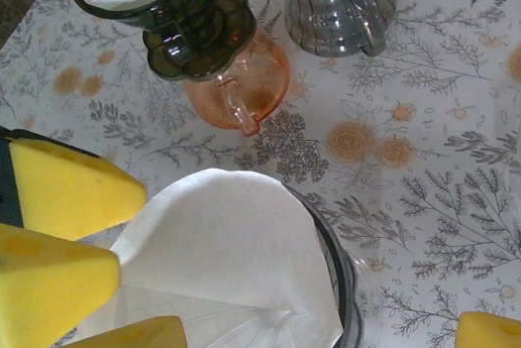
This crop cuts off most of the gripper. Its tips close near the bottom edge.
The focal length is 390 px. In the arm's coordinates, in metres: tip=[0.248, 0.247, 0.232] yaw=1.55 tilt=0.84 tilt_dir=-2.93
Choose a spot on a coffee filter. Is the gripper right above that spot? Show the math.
Coffee filter: pixel (229, 235)
Going straight down, the gripper lands at: (390, 332)
Error right in the image ≈ -0.056 m
Error up in the image ≈ 0.042 m
Image right, in the arm's axes = (cos(yaw), sin(yaw)) = (cos(1.55), sin(1.55)) = (0.021, 1.000)
Image up, in the arm's axes = (-sin(yaw), cos(yaw)) = (-1.000, 0.021)
Move = error right * image right + error up * image up = -0.056 * (0.021, 1.000) + 0.042 * (-1.000, 0.021) = (-0.043, -0.055) m
Target = tip + move = (0.248, 0.247) + (-0.043, -0.055) = (0.205, 0.192) m
Length of the move = sqrt((-0.043)^2 + (-0.055)^2) = 0.070 m
Lined up (within 0.02 m)? 0.070 >= 0.02, so no
